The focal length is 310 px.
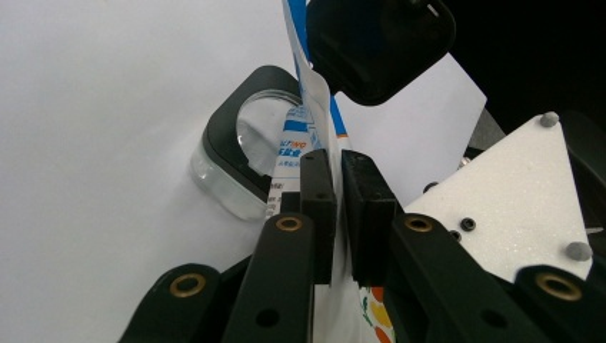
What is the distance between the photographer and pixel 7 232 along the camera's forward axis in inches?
6.99

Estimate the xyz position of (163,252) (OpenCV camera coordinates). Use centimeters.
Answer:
(-9.5, 5.5, 21.1)

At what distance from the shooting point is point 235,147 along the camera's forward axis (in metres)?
0.167

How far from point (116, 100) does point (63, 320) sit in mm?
145

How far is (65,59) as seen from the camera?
0.214m

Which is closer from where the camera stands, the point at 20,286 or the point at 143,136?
the point at 20,286

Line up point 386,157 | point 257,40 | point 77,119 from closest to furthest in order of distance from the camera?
point 77,119 → point 257,40 → point 386,157

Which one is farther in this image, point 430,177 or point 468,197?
point 430,177

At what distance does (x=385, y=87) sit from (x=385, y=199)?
0.412ft

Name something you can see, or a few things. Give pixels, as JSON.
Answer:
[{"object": "small glass jar", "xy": [239, 153]}]

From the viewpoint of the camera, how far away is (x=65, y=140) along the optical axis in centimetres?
20.2

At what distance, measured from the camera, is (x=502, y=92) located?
3.269ft

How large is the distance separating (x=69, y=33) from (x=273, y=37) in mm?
163

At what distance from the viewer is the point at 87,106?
0.698 feet

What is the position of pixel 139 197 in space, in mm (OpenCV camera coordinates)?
(-113, 18, 213)

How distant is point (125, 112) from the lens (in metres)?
0.223

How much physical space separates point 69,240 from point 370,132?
10.58 inches

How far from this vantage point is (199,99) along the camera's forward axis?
0.822 ft
